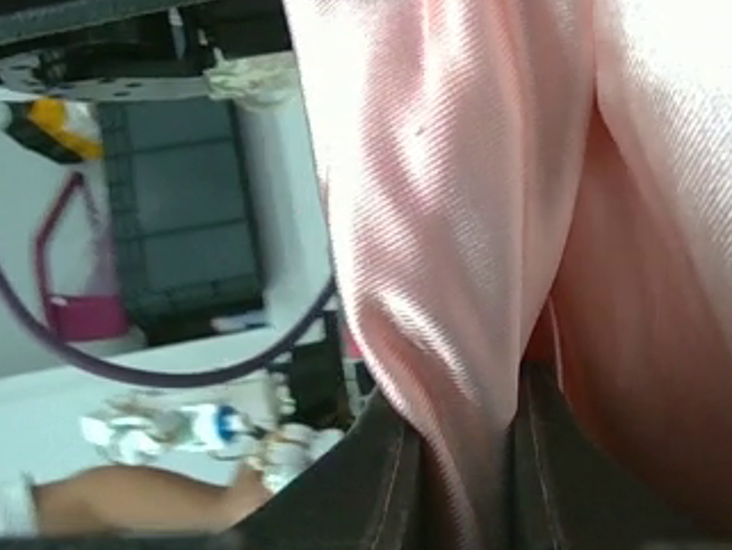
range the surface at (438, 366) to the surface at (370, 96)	3.3 cm.
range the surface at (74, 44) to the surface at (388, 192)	25.1 cm.
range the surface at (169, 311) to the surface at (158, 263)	12.7 cm.
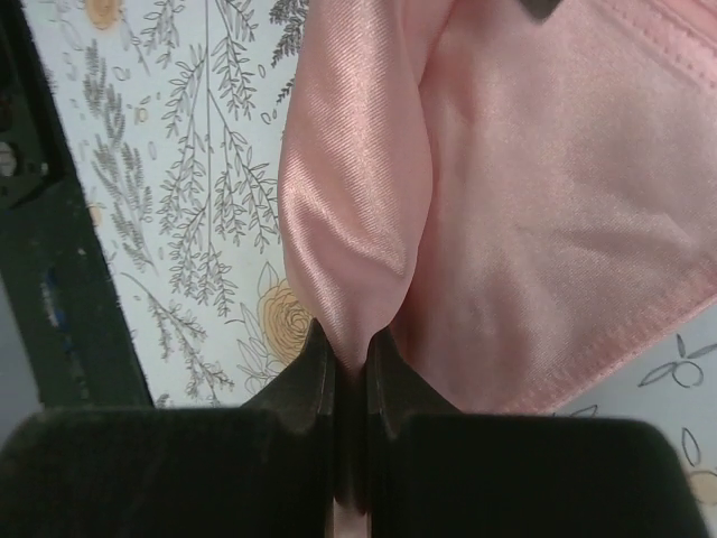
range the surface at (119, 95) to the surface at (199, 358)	12.9 cm.
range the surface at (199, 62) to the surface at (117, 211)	9.1 cm.
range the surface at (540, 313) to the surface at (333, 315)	6.1 cm.
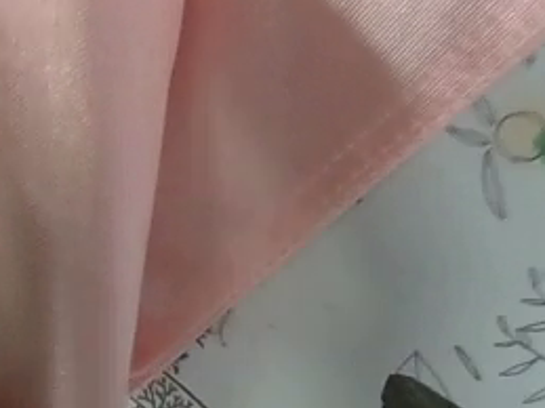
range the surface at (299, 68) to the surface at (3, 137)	5.5 cm.
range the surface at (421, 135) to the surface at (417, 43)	1.5 cm.
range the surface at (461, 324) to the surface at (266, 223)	4.0 cm.
